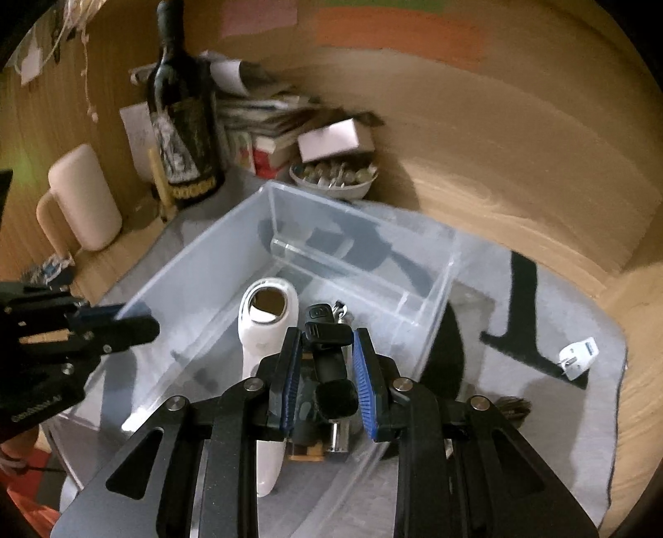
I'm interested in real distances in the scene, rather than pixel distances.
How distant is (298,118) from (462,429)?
12.34 inches

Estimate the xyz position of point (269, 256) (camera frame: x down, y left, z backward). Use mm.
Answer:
(-18, 54, -245)

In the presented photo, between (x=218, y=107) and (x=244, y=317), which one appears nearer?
(x=244, y=317)

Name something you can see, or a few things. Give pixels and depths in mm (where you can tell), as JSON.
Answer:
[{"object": "blurred bottle", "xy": [182, 124], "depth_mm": 193}, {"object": "white plug", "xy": [578, 358]}]

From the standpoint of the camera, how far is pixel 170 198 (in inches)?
12.79

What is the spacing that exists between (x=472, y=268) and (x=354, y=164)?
0.592 ft

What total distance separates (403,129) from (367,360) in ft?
0.95

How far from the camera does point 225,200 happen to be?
0.28 m

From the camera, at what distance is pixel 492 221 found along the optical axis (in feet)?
0.93

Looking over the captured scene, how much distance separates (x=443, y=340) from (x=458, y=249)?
4.64 inches

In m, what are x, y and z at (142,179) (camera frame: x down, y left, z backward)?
(-0.165, 0.317, -0.339)

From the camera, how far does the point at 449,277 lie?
147 mm

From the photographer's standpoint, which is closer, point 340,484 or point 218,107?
point 340,484

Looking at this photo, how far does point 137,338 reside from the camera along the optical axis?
0.383 feet

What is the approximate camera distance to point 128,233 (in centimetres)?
29.4

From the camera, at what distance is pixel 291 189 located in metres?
0.20

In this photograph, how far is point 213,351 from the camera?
7.14 inches

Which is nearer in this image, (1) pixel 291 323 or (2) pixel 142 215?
(1) pixel 291 323
